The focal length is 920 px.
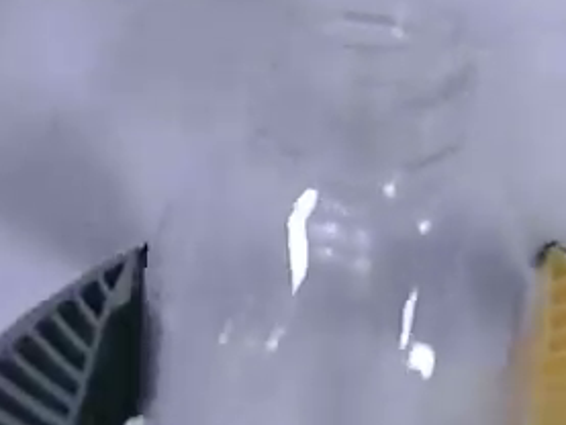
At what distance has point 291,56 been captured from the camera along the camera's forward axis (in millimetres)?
112

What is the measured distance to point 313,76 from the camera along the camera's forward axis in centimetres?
11.2

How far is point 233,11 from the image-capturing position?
0.111 meters

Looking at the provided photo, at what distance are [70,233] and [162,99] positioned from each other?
0.025m

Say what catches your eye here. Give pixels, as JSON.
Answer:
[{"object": "bottle", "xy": [356, 287]}]

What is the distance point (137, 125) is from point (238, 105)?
0.014 metres

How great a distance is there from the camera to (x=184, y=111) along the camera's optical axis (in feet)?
0.386

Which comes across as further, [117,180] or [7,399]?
[117,180]

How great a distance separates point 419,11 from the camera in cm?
11.2

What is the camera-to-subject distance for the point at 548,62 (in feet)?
0.383

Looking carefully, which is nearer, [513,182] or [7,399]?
[7,399]

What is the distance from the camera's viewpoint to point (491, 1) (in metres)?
0.112

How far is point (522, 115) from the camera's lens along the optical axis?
11.9cm

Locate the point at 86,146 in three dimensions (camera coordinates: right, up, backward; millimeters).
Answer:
(-26, 9, -121)

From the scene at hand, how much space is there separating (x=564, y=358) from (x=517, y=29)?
3.9 cm

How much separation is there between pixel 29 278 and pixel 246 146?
1.54 inches

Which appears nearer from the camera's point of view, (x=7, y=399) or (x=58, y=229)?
(x=7, y=399)

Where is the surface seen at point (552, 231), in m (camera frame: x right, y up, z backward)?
(0.036, -0.002, -0.129)
